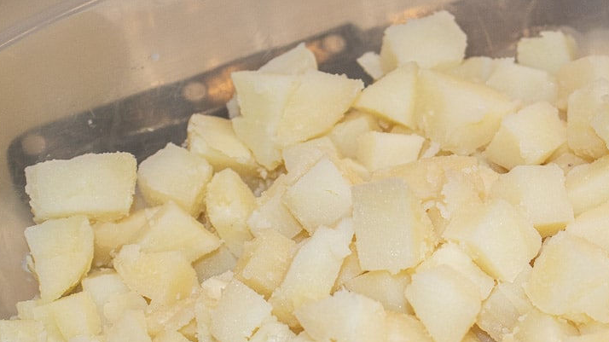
[request] Actual length of the chopped boiled potato located at x=83, y=187, please. Use inches. Roughly is fine. Just the number.
[reply] 1
[request] Tell me how far into the scene the chopped boiled potato located at x=83, y=187 sits, measured from the camera. Use inches. Roughly is fine. Just the number.
[reply] 12
